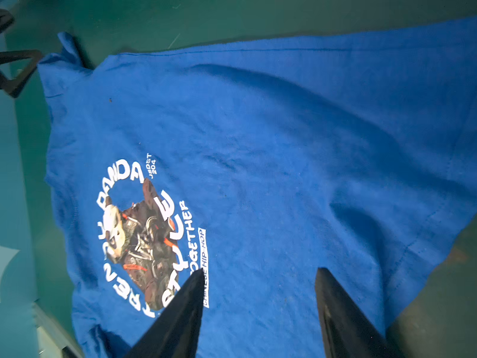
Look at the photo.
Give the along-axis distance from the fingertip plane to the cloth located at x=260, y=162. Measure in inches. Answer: 4.1 inches
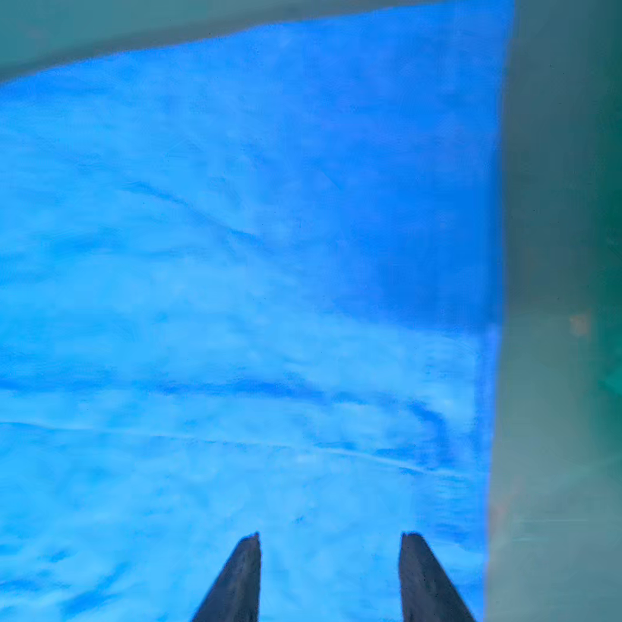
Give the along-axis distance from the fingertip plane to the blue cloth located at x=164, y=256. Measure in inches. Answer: 3.5 inches
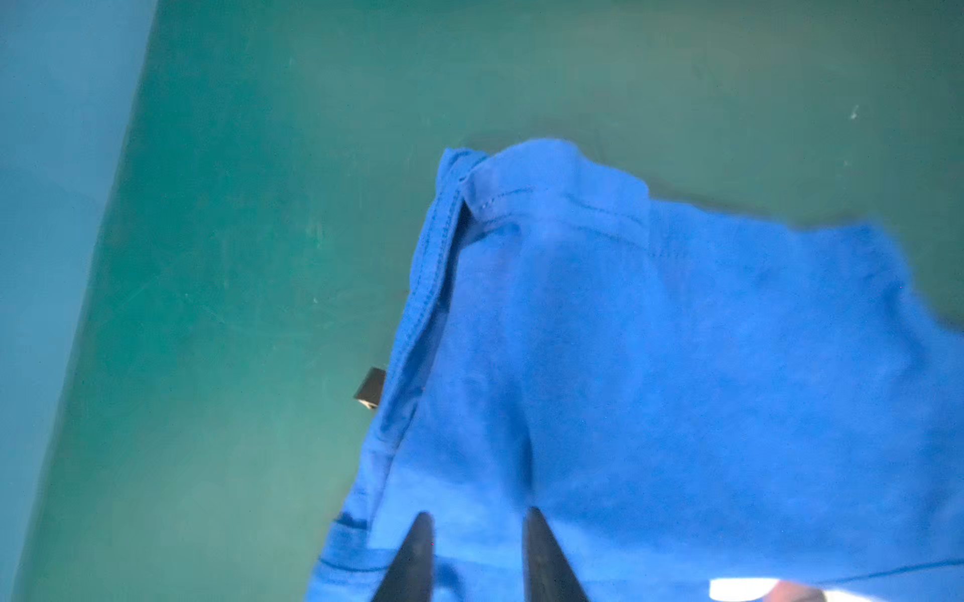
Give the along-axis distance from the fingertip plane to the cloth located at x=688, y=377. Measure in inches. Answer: 1.7 inches
